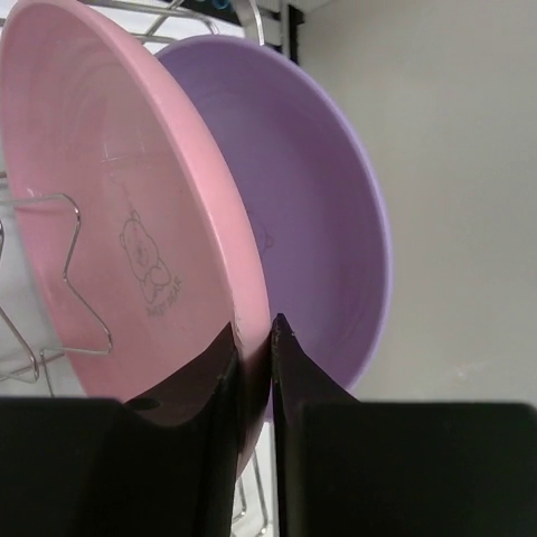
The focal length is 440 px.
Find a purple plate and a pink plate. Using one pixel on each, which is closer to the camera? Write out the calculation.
Purple plate: pixel (295, 157), depth ≈ 20.7 cm
Pink plate: pixel (102, 129), depth ≈ 18.2 cm
Compare the depths: 18.2 < 20.7
Closer to the camera: pink plate
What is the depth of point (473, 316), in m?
0.36
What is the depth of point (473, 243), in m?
0.36
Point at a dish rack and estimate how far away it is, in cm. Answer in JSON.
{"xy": [0, 321], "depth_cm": 25.8}
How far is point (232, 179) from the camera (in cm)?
11.5
